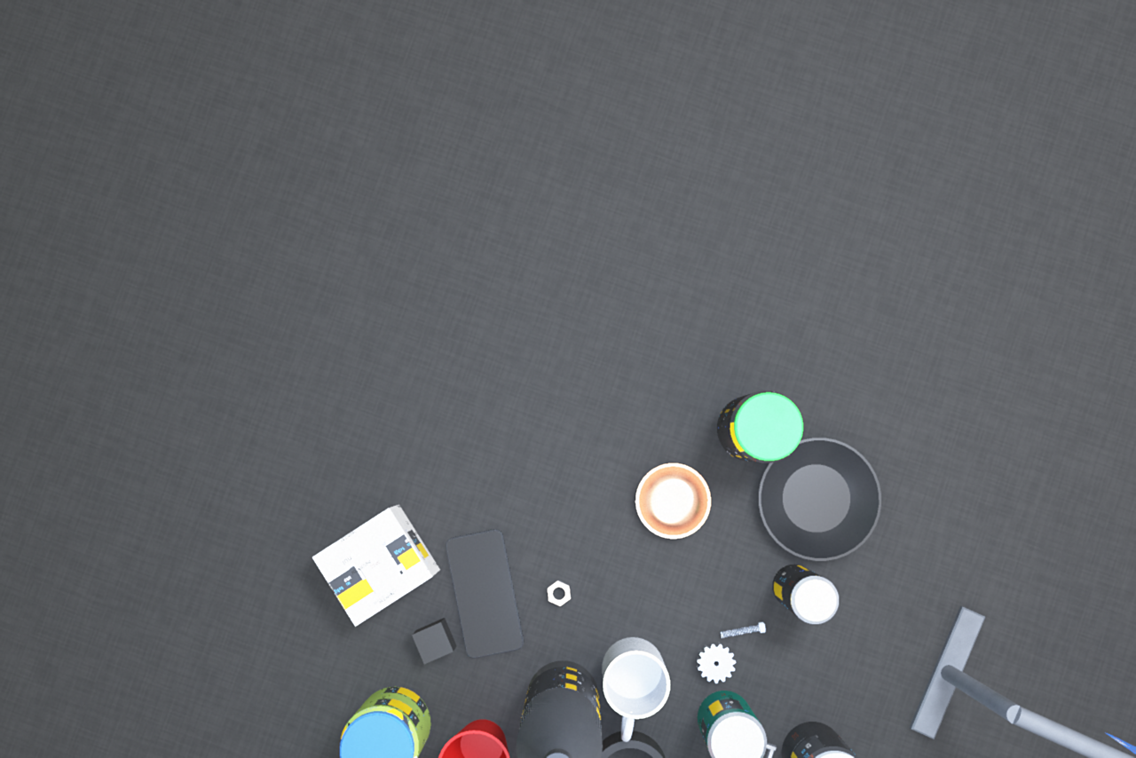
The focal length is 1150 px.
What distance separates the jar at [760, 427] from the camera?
Measured from the camera, the jar at [760, 427] is 126 cm away.

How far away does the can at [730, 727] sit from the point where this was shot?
The can at [730, 727] sits 128 cm from the camera.

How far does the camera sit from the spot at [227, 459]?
The spot at [227, 459] sits 142 cm from the camera.

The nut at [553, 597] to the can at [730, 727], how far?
The distance from the nut at [553, 597] to the can at [730, 727] is 26 cm.

